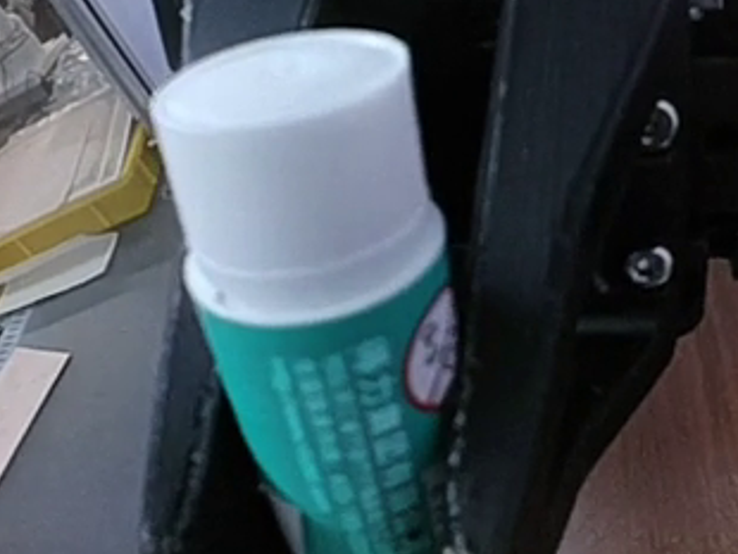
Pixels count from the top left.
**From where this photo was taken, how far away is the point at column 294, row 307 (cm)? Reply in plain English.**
From where the picture was taken, the point at column 294, row 307 is about 5.3 centimeters away.

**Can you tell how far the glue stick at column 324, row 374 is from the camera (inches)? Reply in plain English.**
In this image, the depth of the glue stick at column 324, row 374 is roughly 2.2 inches.

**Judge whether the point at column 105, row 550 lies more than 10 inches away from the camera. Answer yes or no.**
yes

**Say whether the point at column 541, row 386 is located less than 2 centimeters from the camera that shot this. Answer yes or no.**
no

